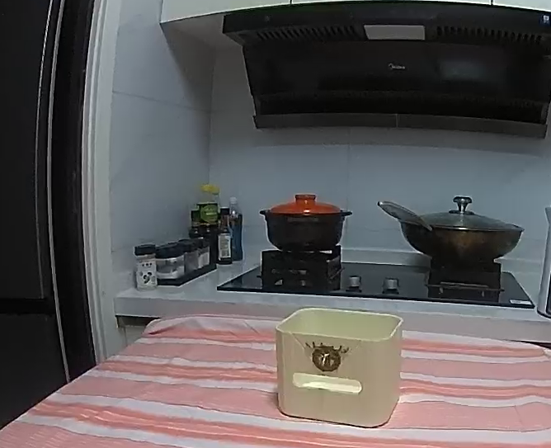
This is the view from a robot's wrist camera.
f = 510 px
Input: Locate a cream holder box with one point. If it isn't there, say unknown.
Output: (338, 376)
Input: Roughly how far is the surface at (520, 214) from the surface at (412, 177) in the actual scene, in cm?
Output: approximately 36 cm
